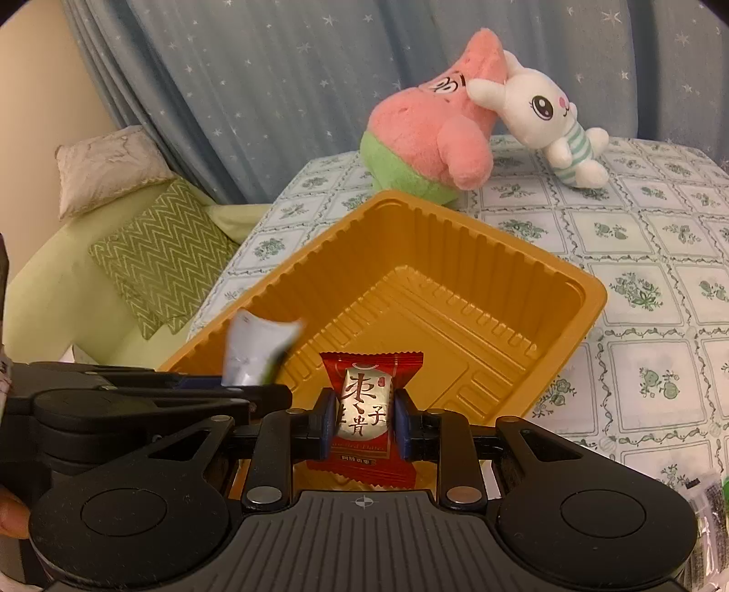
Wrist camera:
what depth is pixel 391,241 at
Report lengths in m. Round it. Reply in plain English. The z-distance from the camera to pixel 391,241 is 0.31m.
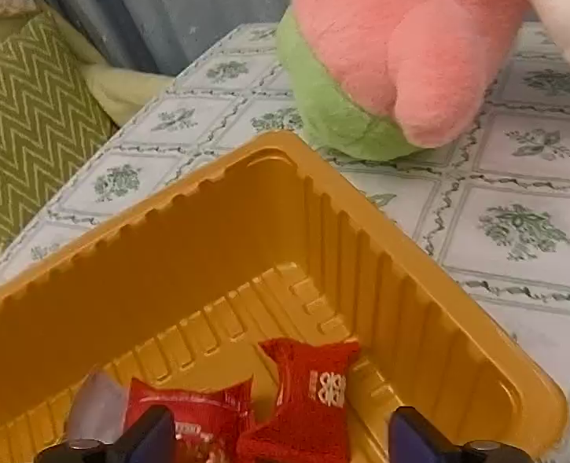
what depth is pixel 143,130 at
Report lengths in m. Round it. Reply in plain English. The z-distance from the camera to pixel 143,130 is 0.51m.
